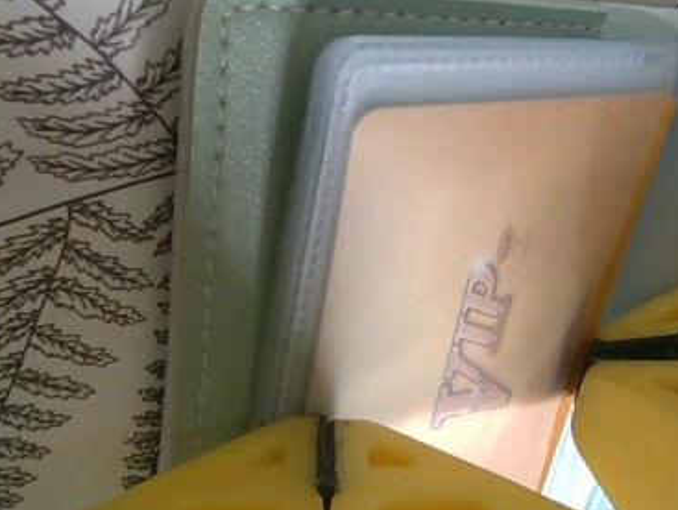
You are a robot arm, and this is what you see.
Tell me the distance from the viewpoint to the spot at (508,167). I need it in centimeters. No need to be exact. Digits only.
9
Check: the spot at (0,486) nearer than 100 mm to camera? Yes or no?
Yes
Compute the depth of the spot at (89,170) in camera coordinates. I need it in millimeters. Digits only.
73
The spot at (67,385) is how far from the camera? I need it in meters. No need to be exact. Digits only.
0.08
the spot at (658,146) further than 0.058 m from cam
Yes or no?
Yes
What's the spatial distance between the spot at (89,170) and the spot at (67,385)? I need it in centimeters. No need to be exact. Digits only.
3
